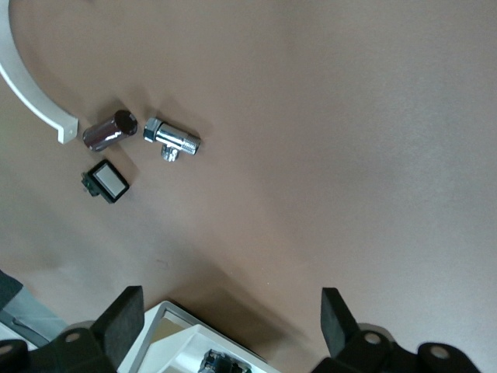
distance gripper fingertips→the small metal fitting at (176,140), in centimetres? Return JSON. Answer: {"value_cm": 20.4}
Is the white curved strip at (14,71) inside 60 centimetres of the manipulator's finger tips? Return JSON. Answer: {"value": true}
